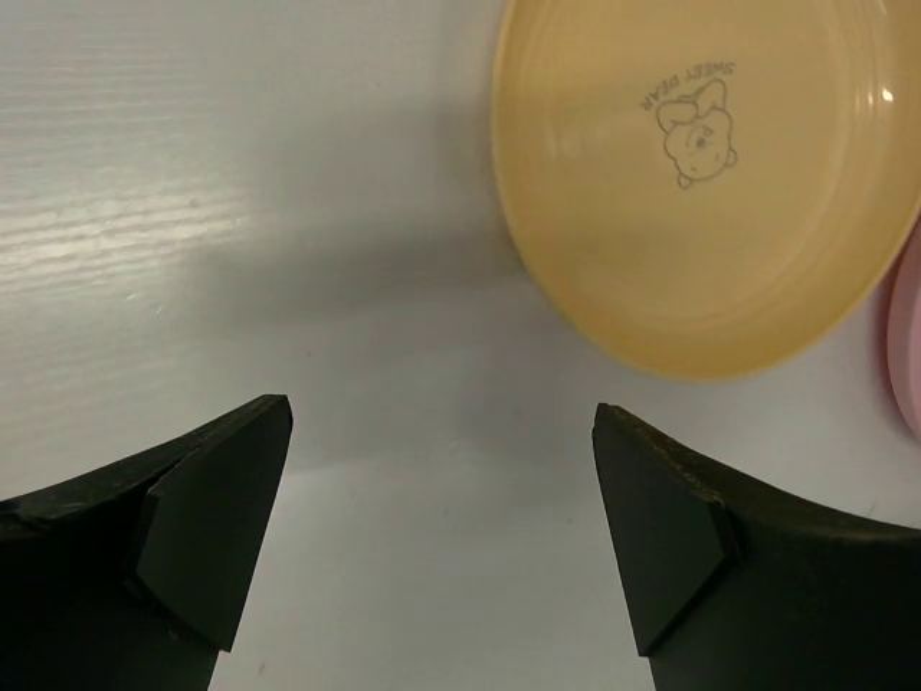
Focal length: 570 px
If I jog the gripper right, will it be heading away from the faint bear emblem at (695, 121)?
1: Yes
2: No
2: No
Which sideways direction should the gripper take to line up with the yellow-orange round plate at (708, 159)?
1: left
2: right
2: right
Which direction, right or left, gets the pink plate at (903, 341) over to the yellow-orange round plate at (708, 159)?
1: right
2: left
2: left
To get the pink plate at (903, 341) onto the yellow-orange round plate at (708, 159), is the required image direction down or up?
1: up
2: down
1: up
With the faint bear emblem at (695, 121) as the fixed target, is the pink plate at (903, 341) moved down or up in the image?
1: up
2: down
1: up
